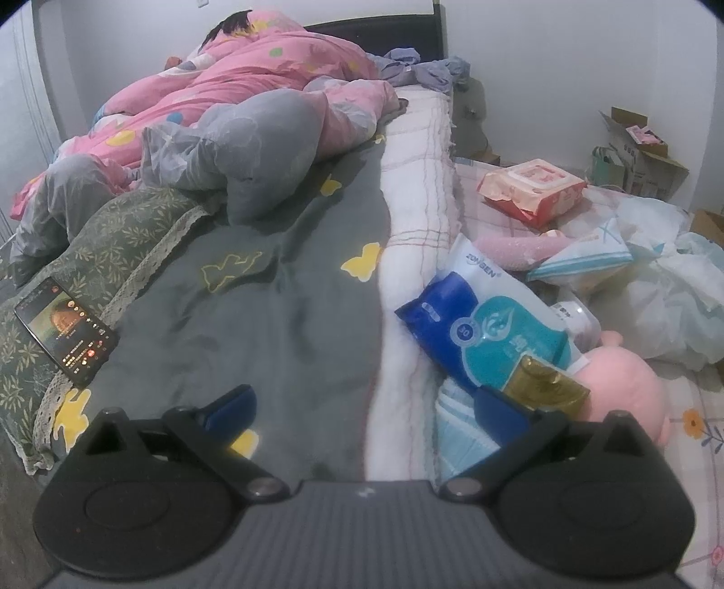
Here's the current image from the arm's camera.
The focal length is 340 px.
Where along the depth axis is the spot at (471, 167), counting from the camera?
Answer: About 60.6 centimeters
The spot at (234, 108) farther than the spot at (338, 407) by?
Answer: About 19.9 centimeters
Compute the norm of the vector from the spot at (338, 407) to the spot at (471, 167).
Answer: About 57.2 centimeters
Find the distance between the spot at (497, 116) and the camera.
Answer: About 163.2 centimeters
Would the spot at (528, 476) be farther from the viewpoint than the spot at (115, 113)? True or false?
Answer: False
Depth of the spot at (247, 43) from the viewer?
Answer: About 100.9 centimeters
